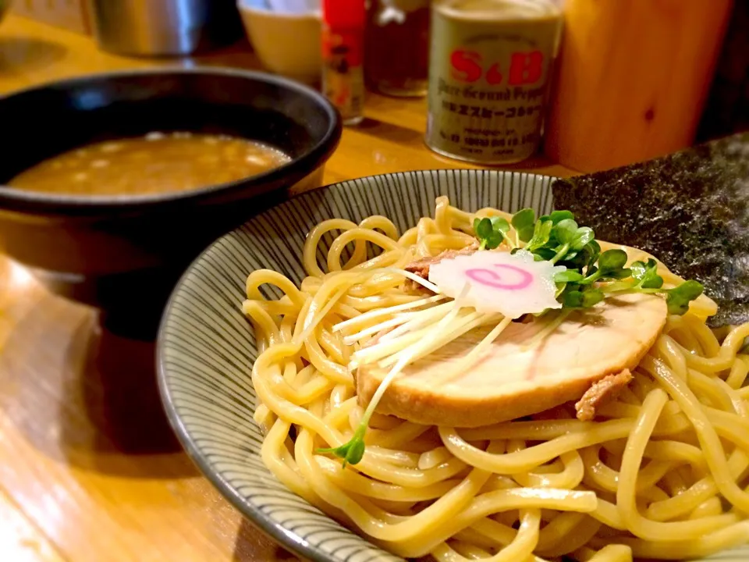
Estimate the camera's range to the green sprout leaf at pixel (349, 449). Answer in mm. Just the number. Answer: 267
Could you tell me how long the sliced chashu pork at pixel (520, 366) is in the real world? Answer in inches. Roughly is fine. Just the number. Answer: 3
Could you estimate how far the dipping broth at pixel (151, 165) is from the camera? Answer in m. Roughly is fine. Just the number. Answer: 0.41
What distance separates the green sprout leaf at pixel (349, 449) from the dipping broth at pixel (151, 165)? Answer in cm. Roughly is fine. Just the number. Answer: 19
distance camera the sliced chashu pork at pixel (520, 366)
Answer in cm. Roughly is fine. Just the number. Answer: 28
